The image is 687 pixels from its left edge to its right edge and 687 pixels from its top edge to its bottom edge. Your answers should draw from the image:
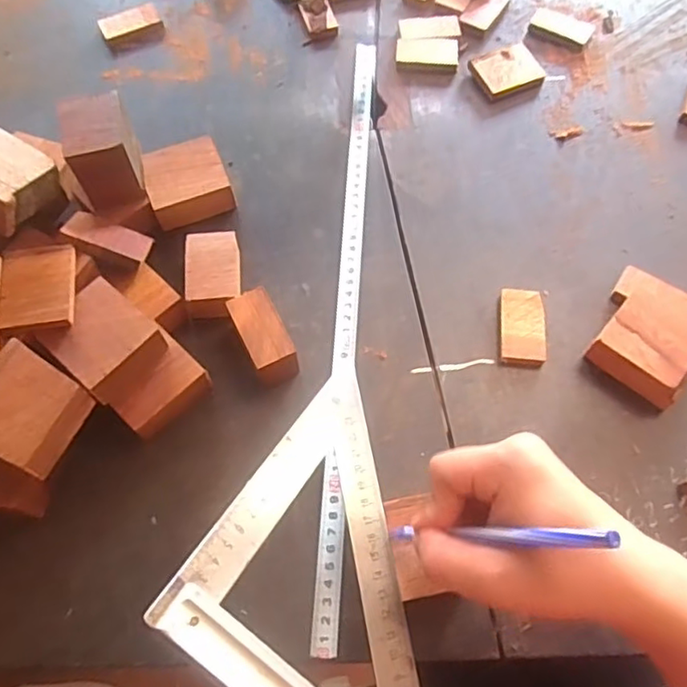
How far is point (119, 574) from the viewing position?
37.6 cm

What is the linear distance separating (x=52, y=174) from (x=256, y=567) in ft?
0.945

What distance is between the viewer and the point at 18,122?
1.710 ft

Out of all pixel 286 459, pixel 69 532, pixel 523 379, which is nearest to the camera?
pixel 286 459

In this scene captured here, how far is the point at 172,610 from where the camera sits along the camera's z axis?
0.922 ft

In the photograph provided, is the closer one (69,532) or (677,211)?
(69,532)

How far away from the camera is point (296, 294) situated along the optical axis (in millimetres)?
458

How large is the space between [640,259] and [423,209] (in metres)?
0.169

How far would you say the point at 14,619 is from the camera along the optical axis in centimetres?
36.2

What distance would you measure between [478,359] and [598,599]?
7.31 inches

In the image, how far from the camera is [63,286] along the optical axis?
1.261 feet

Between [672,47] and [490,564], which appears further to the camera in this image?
[672,47]

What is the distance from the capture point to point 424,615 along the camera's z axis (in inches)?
14.37

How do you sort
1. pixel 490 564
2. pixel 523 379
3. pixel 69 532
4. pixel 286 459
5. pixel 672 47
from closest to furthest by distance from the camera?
1. pixel 490 564
2. pixel 286 459
3. pixel 69 532
4. pixel 523 379
5. pixel 672 47

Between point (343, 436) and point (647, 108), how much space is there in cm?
40.4

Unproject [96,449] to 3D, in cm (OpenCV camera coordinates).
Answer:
(-16.4, 7.0, 41.0)

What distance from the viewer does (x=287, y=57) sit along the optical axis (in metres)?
0.561

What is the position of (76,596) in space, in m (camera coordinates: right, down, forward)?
(-0.160, 0.152, 0.369)

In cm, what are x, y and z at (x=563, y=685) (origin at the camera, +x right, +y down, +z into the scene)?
(17.4, 27.0, 48.6)

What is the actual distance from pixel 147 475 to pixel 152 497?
0.015 metres

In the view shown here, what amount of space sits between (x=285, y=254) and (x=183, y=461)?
0.172m

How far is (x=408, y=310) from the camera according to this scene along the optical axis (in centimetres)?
45.0
